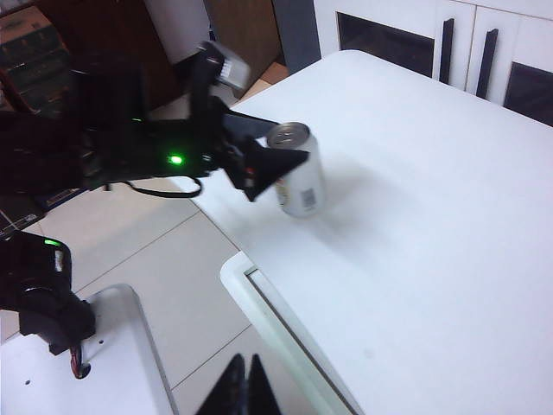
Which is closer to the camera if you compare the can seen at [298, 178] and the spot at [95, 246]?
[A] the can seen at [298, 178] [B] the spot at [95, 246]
[A] the can seen at [298, 178]
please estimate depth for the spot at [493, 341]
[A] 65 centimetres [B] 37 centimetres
[B] 37 centimetres
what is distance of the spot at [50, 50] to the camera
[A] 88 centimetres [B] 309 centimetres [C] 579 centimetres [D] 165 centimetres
[D] 165 centimetres
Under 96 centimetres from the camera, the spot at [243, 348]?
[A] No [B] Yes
[A] No
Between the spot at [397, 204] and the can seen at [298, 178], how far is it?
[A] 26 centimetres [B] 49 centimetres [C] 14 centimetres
[C] 14 centimetres
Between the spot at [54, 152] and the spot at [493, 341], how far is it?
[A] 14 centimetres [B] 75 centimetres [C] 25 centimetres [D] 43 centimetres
[D] 43 centimetres
